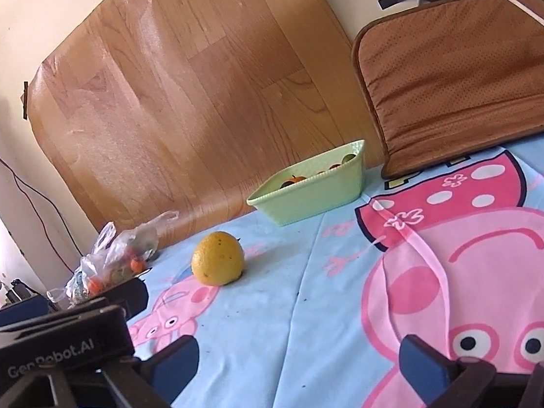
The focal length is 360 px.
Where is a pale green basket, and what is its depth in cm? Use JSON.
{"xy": [334, 188], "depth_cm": 45.5}
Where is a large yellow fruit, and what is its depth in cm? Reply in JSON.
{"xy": [218, 259], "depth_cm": 39.8}
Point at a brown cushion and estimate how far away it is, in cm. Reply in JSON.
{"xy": [456, 76], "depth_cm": 49.1}
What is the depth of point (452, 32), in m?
0.46
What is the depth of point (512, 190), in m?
0.30
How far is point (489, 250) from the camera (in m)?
0.25
